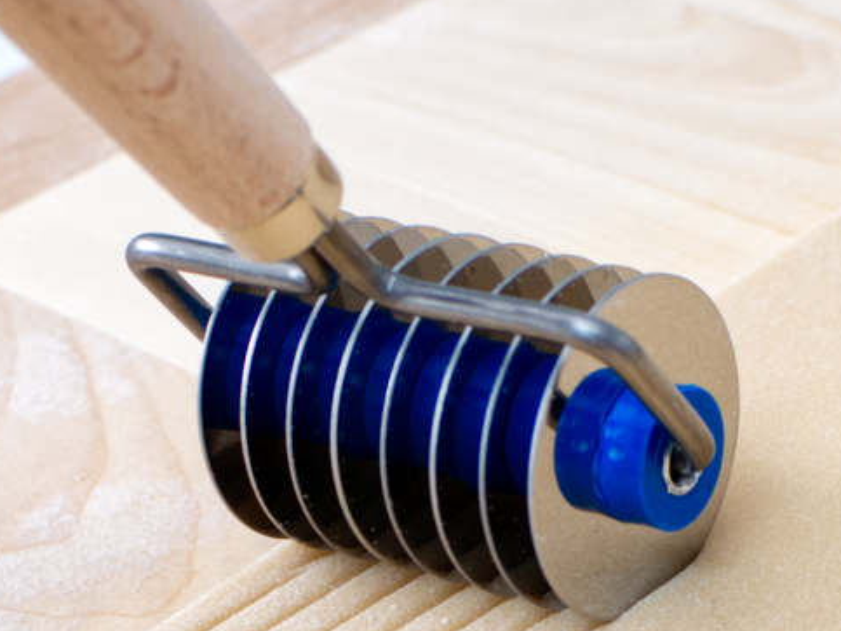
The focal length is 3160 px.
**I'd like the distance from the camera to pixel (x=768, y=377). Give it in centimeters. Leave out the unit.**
40.9

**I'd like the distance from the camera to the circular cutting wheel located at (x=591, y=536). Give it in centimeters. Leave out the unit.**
36.7

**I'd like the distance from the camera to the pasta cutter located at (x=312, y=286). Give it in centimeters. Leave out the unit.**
36.2

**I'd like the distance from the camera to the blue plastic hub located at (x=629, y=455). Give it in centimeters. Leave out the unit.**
35.6

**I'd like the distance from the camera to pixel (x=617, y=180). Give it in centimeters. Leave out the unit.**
46.1

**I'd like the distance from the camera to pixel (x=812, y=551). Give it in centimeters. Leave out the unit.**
37.9

